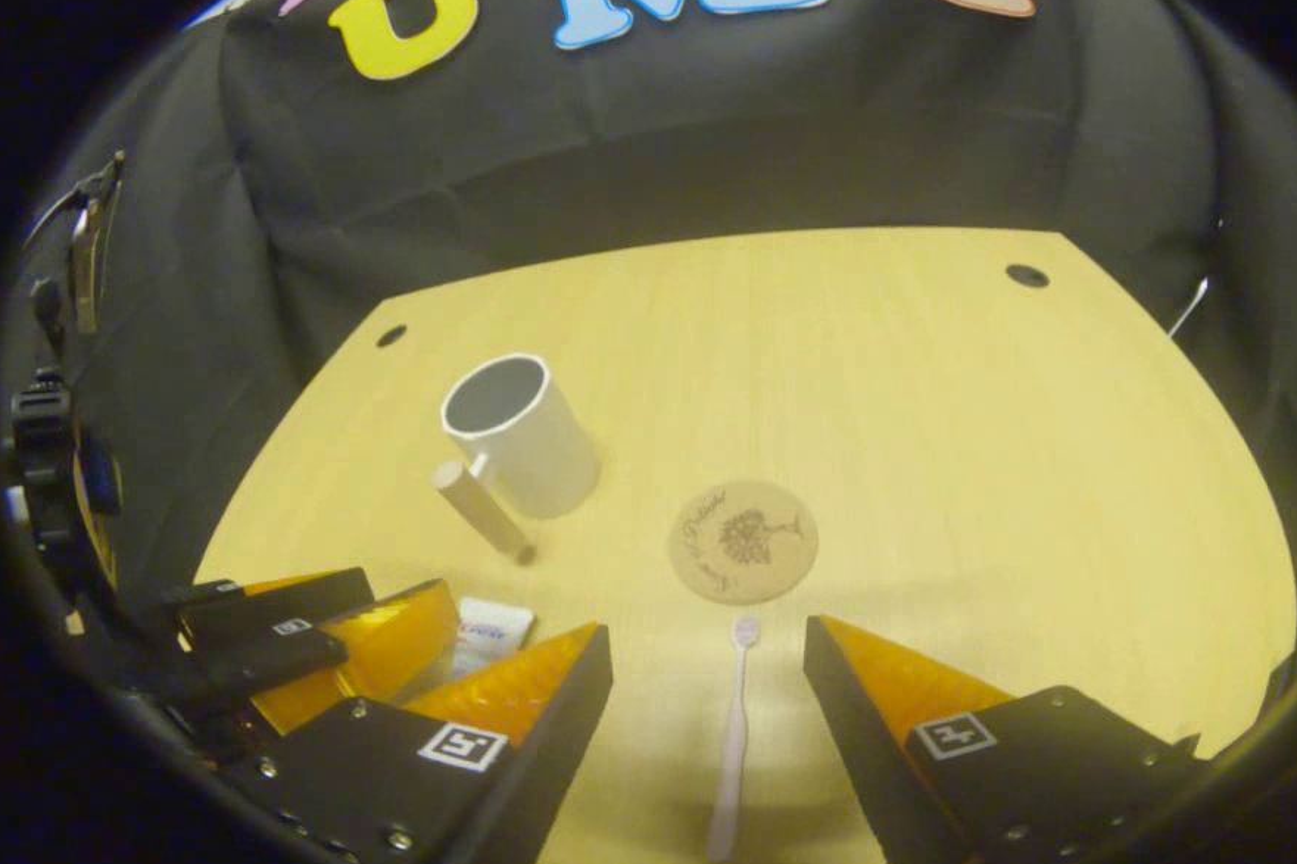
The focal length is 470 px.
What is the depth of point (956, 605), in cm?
21.5
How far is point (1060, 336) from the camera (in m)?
0.361
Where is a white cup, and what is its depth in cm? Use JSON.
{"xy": [516, 430], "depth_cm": 24.2}
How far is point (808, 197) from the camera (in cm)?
56.2
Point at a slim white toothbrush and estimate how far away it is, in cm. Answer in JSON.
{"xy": [744, 633], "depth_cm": 22.4}
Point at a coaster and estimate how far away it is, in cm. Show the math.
Position in the image: (744, 537)
Endpoints: (670, 554), (816, 530)
Size in pixels = sqrt((816 - 670)^2 + (554 - 530)^2) = 148 px
True size: about 8.8 cm
Distance from the camera = focal length * true size / size in pixels = 470 * 8.8 / 148 = 27.9 cm
